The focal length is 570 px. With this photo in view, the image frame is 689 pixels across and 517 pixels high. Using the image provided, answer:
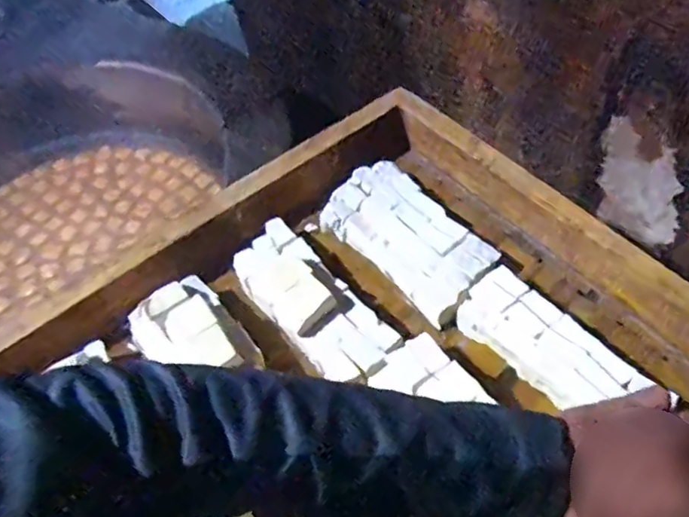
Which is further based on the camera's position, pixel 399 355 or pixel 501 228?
pixel 501 228

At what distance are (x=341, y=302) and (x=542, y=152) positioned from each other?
0.58 meters

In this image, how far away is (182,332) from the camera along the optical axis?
0.47m

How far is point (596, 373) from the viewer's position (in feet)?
1.36

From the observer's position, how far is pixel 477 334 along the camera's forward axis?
0.46m

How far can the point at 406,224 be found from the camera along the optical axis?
52.9 centimetres

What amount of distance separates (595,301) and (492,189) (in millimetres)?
142

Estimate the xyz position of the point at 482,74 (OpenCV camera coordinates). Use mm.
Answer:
(228, -303, 912)

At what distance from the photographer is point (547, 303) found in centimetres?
45.0

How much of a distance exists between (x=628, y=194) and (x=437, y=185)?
404mm

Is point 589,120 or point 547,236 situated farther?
point 589,120

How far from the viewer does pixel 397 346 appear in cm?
45.9

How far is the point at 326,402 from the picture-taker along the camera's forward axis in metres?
0.29

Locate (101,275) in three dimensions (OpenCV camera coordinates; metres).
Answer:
(-0.208, 0.014, 0.522)

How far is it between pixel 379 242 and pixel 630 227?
1.702ft

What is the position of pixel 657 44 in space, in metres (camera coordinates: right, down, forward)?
(0.387, -0.264, 0.657)

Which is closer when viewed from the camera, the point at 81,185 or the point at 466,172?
the point at 466,172

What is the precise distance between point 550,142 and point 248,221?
0.56 m

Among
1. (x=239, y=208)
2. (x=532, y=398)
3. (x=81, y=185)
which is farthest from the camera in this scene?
(x=81, y=185)

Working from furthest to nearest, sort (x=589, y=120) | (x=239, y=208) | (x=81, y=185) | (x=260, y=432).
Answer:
(x=81, y=185) > (x=589, y=120) > (x=239, y=208) > (x=260, y=432)

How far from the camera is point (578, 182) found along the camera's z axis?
0.88 m

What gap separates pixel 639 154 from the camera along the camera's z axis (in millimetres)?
769

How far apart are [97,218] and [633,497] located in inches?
56.62
